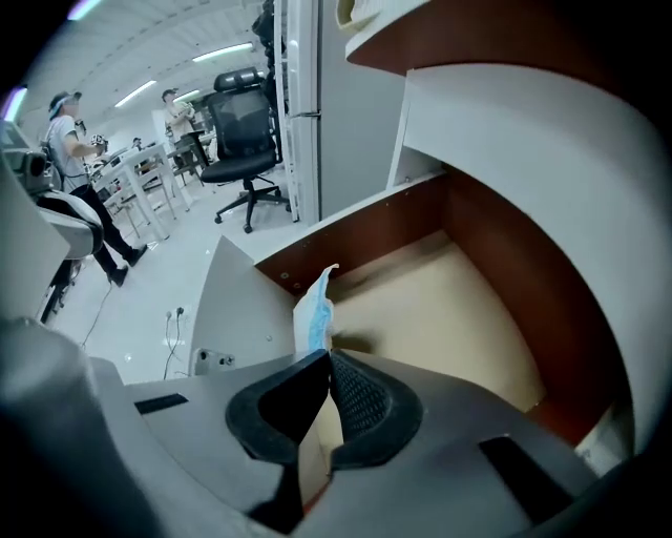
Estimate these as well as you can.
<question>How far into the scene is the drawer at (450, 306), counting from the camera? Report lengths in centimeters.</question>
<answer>Close to 16.4 centimeters.</answer>
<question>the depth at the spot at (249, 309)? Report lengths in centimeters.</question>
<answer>Roughly 15.6 centimeters.</answer>
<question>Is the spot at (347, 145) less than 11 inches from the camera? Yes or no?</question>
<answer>No</answer>
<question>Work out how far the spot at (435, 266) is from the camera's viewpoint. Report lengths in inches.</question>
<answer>Around 7.7 inches.</answer>
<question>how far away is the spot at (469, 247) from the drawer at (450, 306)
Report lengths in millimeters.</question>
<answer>Around 86 millimeters.</answer>
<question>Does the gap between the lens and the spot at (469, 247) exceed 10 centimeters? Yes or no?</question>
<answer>Yes</answer>
